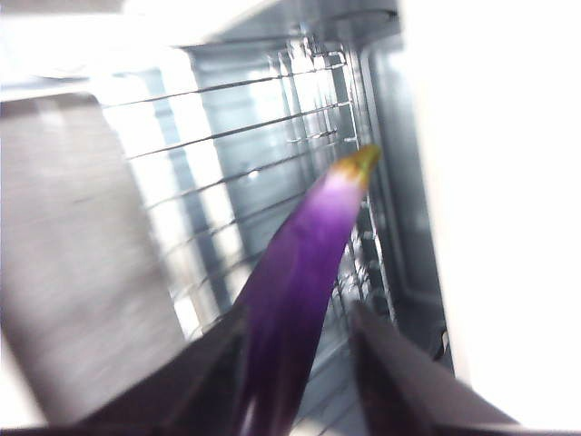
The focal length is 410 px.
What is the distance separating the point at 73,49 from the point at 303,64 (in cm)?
15.6

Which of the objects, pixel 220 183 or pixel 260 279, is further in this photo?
pixel 220 183

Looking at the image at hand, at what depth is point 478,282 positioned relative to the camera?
0.154 m

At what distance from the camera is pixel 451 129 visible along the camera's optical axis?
14.2 centimetres

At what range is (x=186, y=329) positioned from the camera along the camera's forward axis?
28.4 cm

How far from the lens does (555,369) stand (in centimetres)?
17.5

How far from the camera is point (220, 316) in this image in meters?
0.303

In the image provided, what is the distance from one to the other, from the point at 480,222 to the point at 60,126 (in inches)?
8.61

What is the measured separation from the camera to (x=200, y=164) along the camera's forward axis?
28.3 centimetres

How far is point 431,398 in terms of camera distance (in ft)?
0.237

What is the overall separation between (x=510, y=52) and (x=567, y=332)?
0.118 meters

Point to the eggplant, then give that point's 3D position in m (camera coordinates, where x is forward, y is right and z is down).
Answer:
(309,245), at (0.146, 0.004, 0.010)

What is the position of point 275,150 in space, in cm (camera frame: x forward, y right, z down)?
(31.9, -1.7, -5.2)

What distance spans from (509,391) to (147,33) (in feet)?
0.825

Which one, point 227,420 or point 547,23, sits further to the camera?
point 547,23

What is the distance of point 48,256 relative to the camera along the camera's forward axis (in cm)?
22.6

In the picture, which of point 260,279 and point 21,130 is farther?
point 21,130

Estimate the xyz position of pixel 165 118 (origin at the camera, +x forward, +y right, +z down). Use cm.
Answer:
(26.5, -8.5, -6.4)
